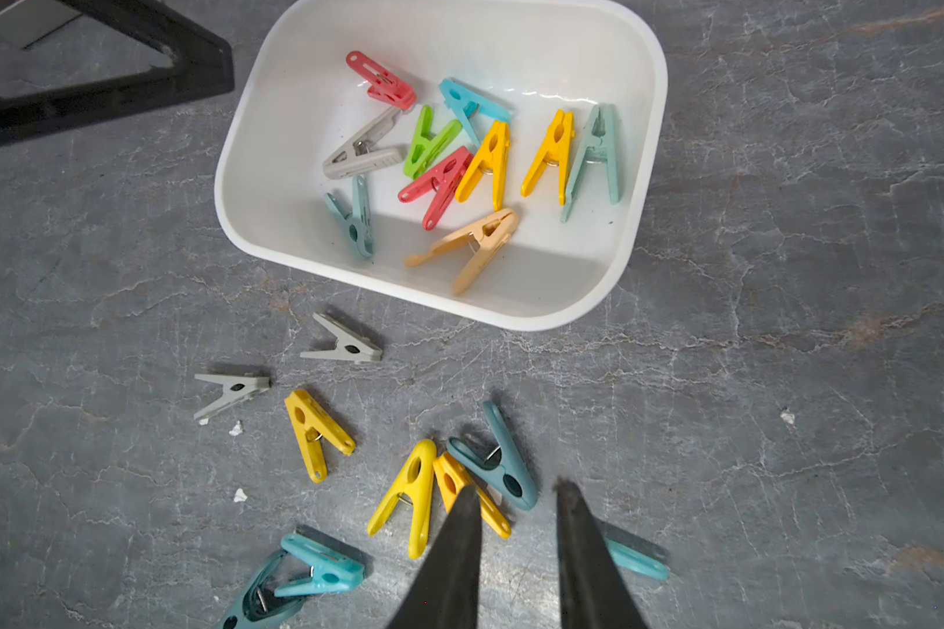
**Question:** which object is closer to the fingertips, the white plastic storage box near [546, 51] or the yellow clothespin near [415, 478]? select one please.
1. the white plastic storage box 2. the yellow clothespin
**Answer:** 2. the yellow clothespin

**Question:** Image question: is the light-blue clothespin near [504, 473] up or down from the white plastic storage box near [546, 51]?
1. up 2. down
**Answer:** 2. down

